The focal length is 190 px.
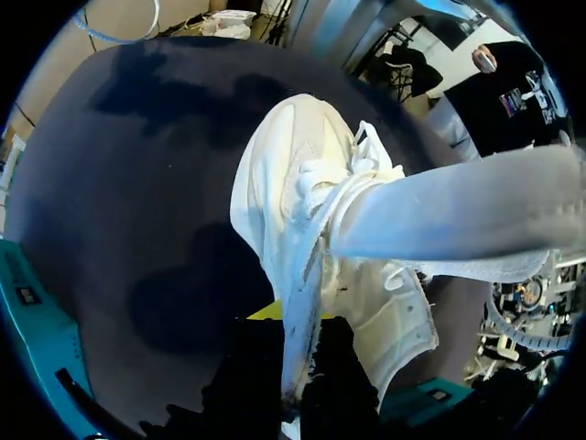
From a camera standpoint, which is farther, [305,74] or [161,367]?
[305,74]

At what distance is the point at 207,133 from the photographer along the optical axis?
23.0 cm

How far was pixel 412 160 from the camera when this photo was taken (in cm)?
32.2

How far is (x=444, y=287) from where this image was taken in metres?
0.30

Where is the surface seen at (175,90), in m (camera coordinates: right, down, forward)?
(-0.198, -0.229, 0.226)

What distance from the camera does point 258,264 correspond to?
220 mm

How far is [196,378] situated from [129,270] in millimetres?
164

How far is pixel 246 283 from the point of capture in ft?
0.70

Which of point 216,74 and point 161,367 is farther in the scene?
point 216,74

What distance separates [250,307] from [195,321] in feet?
0.23

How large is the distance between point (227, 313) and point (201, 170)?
177 mm

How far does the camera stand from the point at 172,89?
226 millimetres

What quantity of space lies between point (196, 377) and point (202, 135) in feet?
1.08

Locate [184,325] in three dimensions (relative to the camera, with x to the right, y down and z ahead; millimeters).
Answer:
(-128, 121, 184)

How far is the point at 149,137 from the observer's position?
8.15 inches

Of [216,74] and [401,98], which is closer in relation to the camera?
[216,74]

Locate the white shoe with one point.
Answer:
[311,203]

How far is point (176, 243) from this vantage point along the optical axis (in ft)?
0.66
